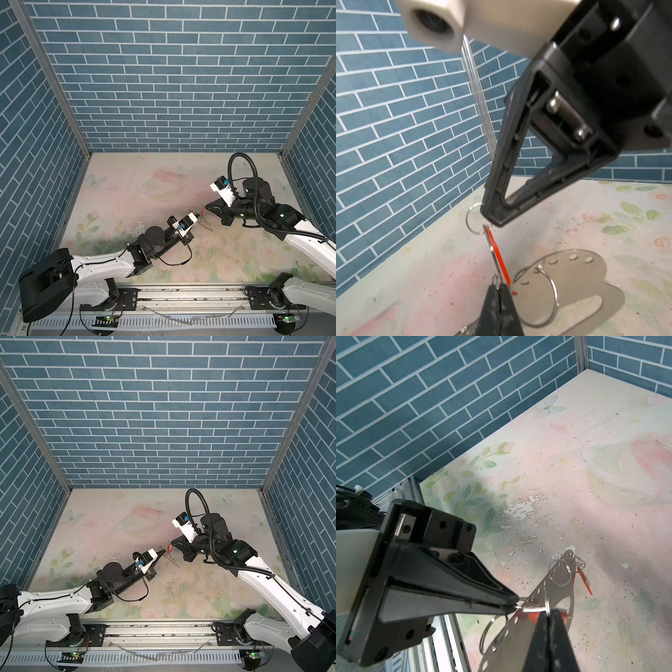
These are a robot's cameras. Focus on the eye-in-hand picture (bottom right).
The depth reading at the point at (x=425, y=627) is 6.1 in.
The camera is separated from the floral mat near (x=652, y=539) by 11.3 in.
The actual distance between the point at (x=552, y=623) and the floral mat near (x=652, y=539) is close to 12.6 in.
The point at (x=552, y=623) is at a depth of 3.1 in.
